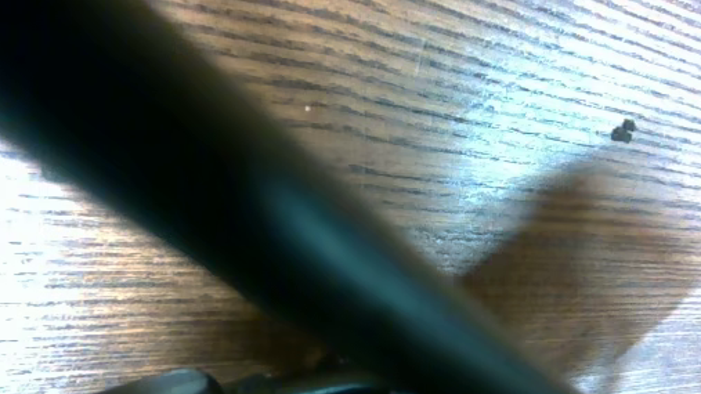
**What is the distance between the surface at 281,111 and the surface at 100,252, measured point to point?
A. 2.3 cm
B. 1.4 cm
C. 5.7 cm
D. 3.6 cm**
D

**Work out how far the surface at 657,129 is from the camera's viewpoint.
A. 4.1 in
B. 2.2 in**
A

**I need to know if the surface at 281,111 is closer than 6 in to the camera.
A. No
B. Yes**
B

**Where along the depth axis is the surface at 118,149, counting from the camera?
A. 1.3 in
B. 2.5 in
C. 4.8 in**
B

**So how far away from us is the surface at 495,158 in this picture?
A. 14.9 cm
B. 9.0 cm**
B

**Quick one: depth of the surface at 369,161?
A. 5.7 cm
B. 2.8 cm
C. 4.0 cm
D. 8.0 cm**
D

